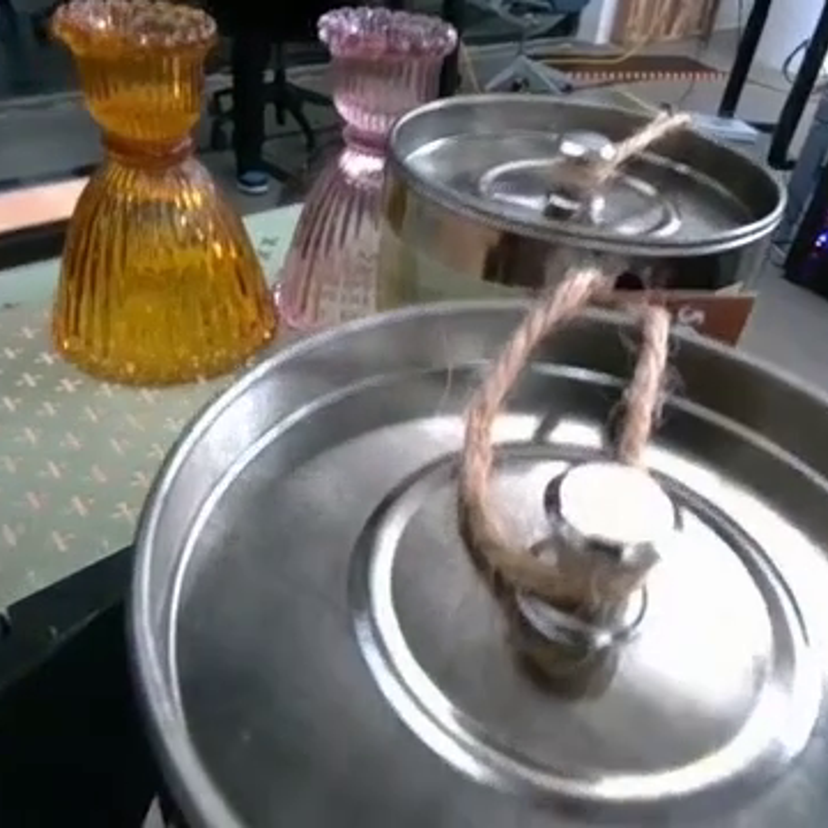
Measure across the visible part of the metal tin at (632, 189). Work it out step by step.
Actual size ≈ 7.5 cm
Edge pixels: (385, 204), (776, 181)
Size in the image = √((776 - 385)² + (204 - 181)²) = 392 px
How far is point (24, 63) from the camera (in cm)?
313.3
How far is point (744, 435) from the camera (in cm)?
8.9
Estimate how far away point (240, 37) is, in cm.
251.8
